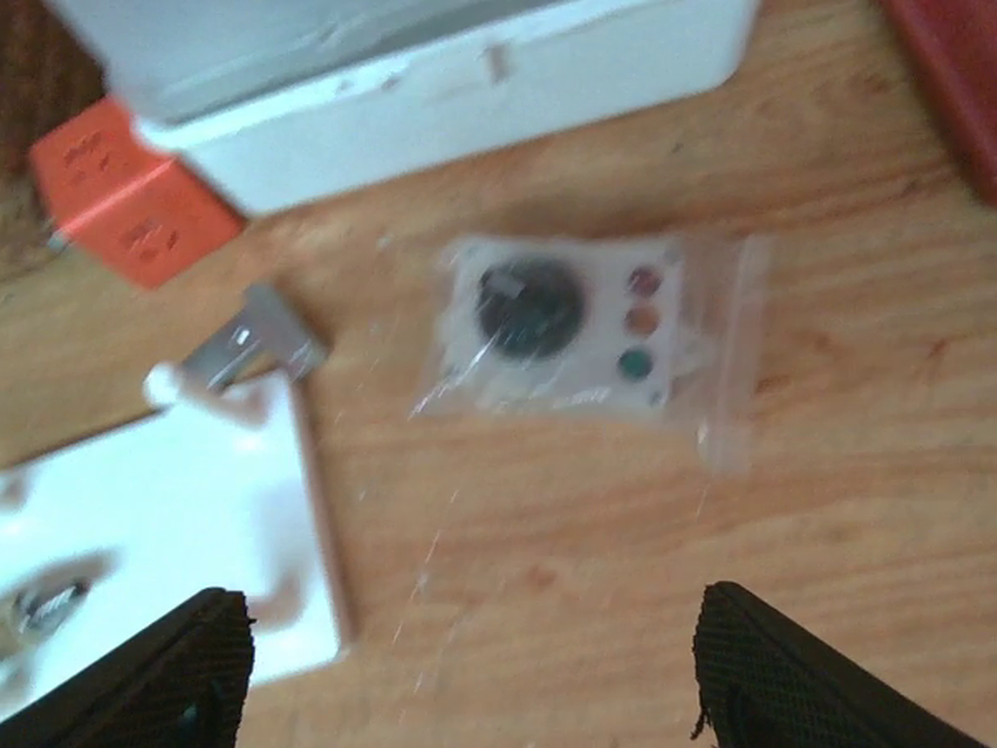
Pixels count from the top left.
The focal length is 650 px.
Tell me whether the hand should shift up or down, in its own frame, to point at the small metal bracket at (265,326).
Down.
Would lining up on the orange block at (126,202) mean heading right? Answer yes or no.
No.
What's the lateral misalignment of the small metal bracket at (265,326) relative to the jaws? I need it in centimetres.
9.3 centimetres left.
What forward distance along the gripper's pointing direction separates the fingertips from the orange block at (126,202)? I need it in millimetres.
~208 millimetres.
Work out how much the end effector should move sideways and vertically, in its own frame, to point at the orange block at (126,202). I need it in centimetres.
15.1 centimetres left and 2.3 centimetres up.
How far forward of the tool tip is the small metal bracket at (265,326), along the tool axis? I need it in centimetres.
~19.1 centimetres.
